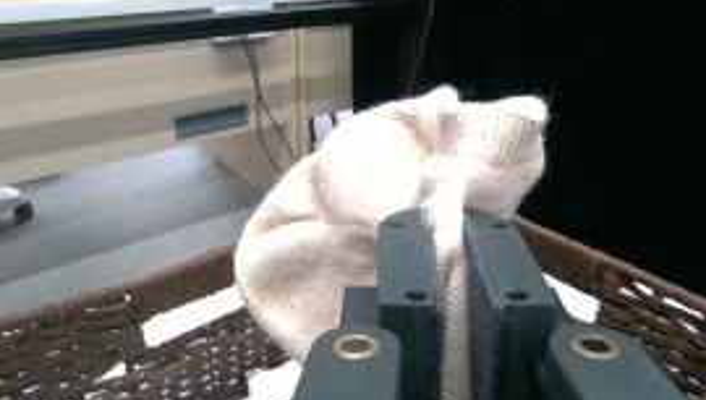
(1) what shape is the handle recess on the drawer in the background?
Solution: It's a long, narrow rectangle.
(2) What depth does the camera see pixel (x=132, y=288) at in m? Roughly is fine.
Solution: 0.3 m.
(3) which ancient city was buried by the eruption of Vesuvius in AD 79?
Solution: Pompeii was buried by that eruption, along with nearby Herculaneum.
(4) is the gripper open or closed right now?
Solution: Closed on some fabric
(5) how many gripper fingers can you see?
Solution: Two
